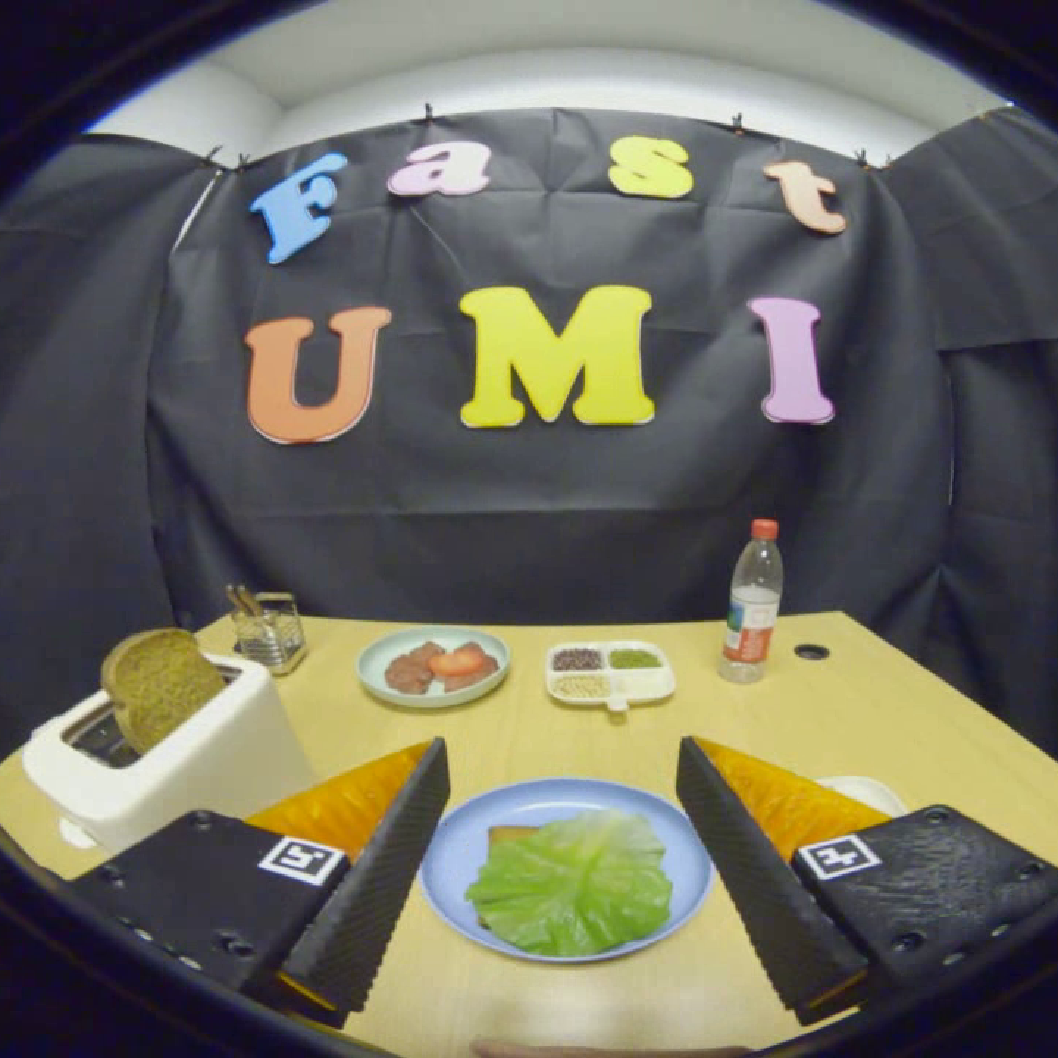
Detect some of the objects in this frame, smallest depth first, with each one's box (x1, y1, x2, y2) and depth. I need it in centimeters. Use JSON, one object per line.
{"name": "blue plate", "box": [420, 777, 713, 962], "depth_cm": 27.2}
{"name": "plastic bottle", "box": [719, 519, 783, 683], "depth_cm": 54.9}
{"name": "brown meat patty", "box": [384, 641, 445, 694], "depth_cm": 55.9}
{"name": "orange letter", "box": [245, 306, 391, 444], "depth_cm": 75.8}
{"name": "yellow letter", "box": [458, 285, 654, 428], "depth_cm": 81.7}

